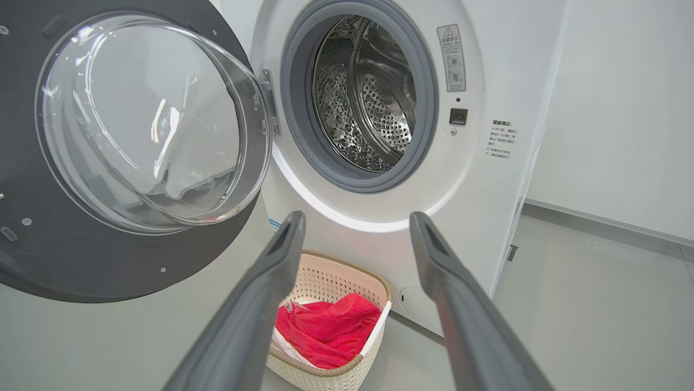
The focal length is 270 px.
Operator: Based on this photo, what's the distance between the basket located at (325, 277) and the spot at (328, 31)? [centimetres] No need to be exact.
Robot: 45
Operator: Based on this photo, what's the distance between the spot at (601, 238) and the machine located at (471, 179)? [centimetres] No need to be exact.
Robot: 75
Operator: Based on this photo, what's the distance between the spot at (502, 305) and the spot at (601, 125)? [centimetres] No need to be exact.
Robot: 51
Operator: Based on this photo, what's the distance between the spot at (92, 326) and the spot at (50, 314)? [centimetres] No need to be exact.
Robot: 14
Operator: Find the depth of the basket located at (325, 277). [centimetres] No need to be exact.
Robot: 56
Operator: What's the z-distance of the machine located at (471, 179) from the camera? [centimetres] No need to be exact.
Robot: 34
